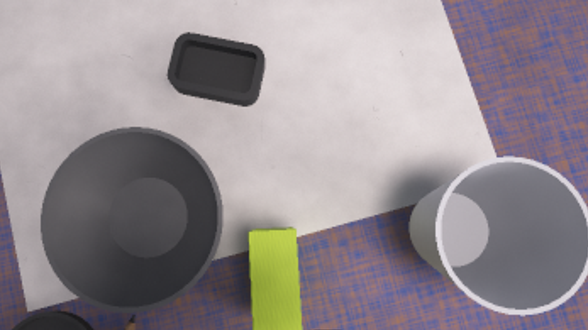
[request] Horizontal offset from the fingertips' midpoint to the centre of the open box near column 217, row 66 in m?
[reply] approximately 0.162 metres
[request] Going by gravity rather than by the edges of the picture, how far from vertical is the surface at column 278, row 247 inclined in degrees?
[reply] approximately 90 degrees
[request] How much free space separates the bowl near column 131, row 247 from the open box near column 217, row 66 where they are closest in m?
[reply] approximately 0.049 metres
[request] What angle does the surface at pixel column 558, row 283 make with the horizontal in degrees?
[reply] approximately 82 degrees
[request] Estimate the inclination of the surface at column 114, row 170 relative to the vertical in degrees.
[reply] approximately 37 degrees
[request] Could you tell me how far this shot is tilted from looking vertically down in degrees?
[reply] approximately 7 degrees
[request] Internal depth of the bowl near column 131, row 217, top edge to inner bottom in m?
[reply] approximately 0.043 metres
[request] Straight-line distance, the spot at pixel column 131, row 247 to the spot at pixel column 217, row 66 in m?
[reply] approximately 0.159 metres
